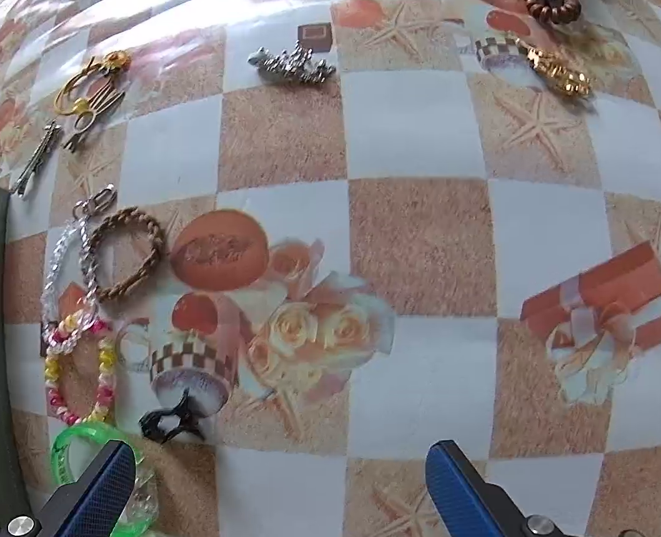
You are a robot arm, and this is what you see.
Need to know if the spot at x=458, y=456 is further from the camera than the spot at x=320, y=271. True or false?
False.

If I drew a straight line from the spot at x=458, y=456 to the spot at x=18, y=176, how long would it be? Answer in m.
0.338 m.

Say the depth of the spot at x=34, y=137. Answer in m.
0.230 m.

